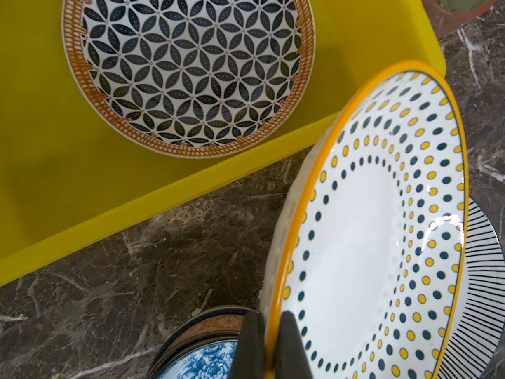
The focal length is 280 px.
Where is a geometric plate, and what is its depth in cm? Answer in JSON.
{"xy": [188, 41], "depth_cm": 25.5}
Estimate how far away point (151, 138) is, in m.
0.223
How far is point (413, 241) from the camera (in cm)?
19.0
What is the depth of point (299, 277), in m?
0.130
